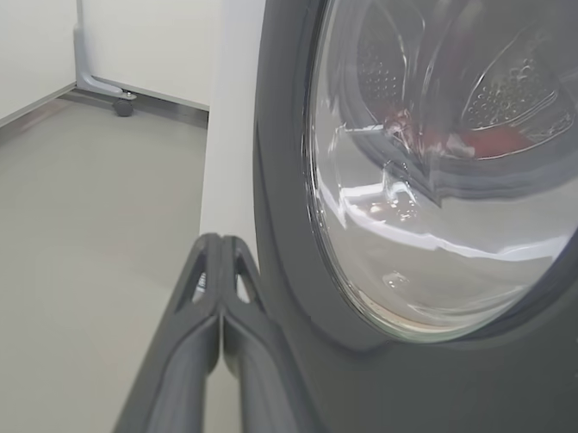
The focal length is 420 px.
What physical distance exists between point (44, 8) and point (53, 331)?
0.766m

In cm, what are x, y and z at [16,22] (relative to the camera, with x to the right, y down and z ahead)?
(-60.0, -42.7, 81.6)

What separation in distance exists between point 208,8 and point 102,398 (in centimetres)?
81.9

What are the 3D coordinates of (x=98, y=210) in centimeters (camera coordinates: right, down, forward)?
(-37.7, -0.8, 79.5)

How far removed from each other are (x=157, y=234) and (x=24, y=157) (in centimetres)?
42.5

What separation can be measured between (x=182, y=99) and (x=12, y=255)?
0.593 m

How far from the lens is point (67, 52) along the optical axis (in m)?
1.015

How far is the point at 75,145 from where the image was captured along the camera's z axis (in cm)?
96.6

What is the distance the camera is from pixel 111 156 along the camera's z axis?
952 mm

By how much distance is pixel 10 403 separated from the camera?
48.7cm

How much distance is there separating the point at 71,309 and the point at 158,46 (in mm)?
694

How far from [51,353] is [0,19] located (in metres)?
0.702

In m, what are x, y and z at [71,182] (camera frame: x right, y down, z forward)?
(-0.471, -0.068, 0.852)

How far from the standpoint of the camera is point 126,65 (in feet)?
3.472

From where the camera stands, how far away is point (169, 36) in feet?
3.222

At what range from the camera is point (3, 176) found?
0.832m

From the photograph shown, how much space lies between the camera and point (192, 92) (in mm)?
1060

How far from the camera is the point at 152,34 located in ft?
3.239
